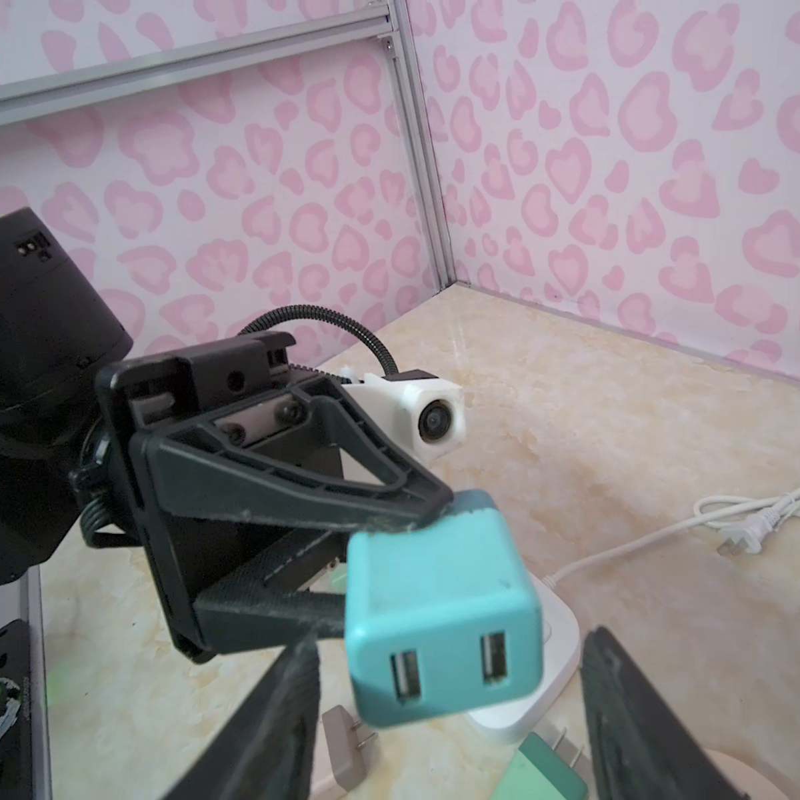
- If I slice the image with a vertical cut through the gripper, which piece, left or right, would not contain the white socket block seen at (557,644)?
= left
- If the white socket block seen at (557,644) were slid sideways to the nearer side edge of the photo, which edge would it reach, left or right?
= right
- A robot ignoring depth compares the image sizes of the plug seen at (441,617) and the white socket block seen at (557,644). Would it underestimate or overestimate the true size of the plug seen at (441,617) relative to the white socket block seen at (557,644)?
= overestimate
